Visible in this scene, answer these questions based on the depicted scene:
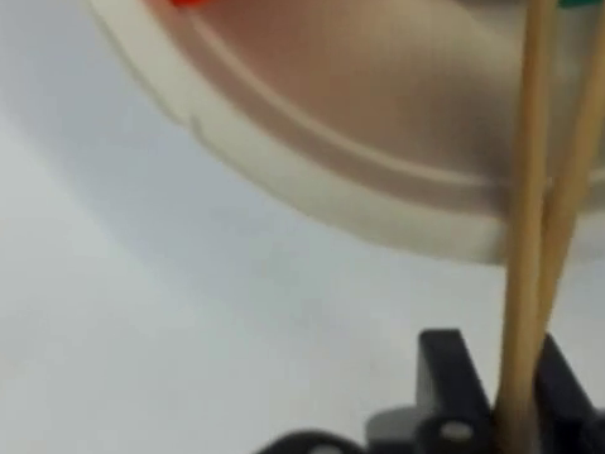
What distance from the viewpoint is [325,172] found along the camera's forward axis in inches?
5.85

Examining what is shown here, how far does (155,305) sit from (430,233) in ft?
0.277

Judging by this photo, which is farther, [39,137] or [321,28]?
[39,137]

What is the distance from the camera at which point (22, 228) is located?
0.689ft

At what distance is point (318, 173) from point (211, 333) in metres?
0.080

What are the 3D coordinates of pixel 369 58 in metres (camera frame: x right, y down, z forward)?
(0.013, -0.032, 0.180)

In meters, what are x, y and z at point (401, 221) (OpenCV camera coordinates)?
(0.016, -0.001, 0.153)

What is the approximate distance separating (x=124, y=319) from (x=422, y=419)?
10.2cm

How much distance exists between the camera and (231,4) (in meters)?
0.158

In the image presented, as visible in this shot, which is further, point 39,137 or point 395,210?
point 39,137

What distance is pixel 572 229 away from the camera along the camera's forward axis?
0.491 ft

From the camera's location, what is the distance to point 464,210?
0.503ft

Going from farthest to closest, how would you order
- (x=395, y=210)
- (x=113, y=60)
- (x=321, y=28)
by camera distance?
(x=113, y=60) > (x=321, y=28) > (x=395, y=210)

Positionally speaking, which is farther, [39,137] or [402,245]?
[39,137]

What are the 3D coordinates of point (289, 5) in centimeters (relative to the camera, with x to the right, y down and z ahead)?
(-0.2, -4.0, 17.3)

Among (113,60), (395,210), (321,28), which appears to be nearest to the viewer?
(395,210)

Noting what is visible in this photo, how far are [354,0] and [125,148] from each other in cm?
6.0

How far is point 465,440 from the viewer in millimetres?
124

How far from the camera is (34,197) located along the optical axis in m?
0.208

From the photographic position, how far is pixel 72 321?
0.216m

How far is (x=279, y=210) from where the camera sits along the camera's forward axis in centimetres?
21.1

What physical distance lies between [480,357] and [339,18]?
0.089 metres

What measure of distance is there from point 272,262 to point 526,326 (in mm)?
81
